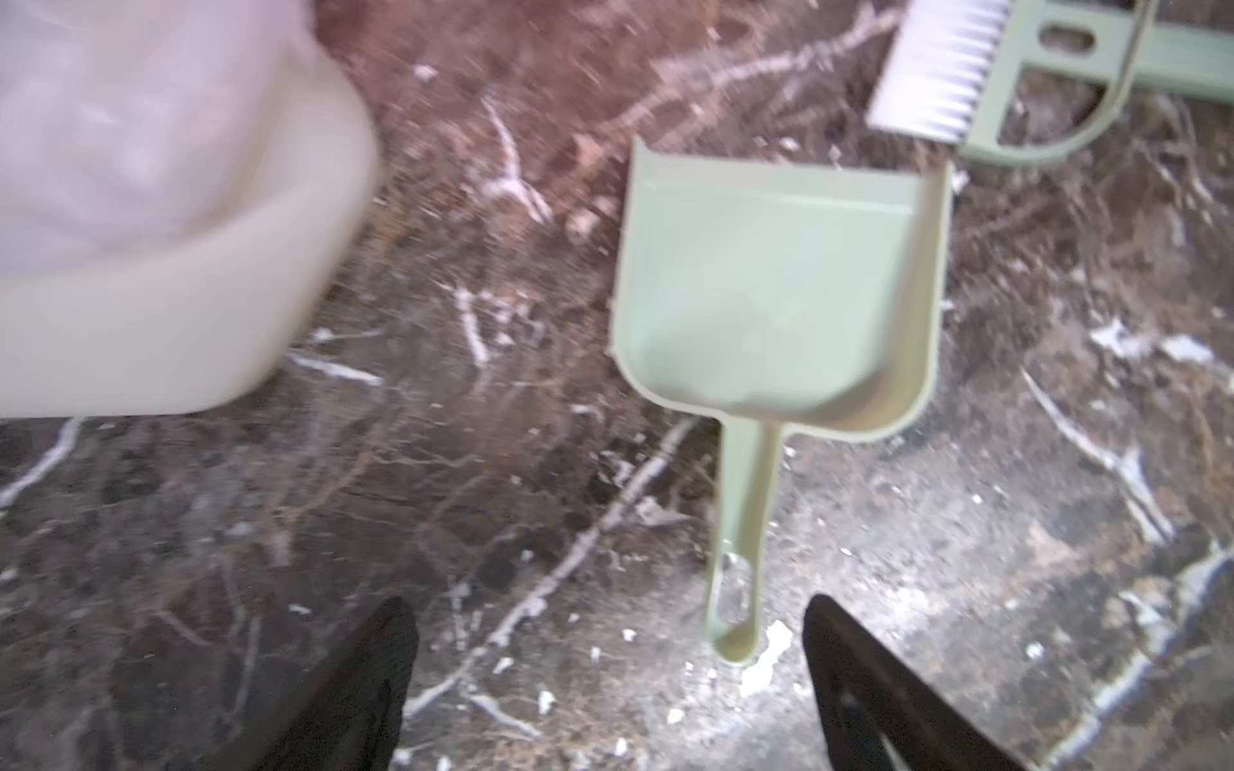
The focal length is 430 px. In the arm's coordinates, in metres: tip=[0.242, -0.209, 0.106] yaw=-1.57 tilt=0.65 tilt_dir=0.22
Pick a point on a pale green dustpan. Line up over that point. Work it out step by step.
Pale green dustpan: pixel (776, 287)
Spot straight below the gripper: (636, 537)
Gap right in the picture ≈ 0.064 m
Gap up in the picture ≈ 0.100 m
Picture right, in the arm's axes = (cos(yaw), sin(yaw)) = (cos(-1.57), sin(-1.57)) = (0.001, -1.000)
Picture up, in the arm's axes = (-sin(yaw), cos(yaw)) = (1.000, 0.001)
Move = gap right * picture right + gap up * picture up = 0.064 * (0.001, -1.000) + 0.100 * (1.000, 0.001) = (0.100, -0.064) m
Target = tip + move = (0.242, -0.209) + (0.100, -0.064) = (0.342, -0.273) m
Distance to move = sqrt(0.100^2 + (-0.064)^2) = 0.119 m
Already lined up (within 0.02 m)? 0.119 >= 0.02, so no
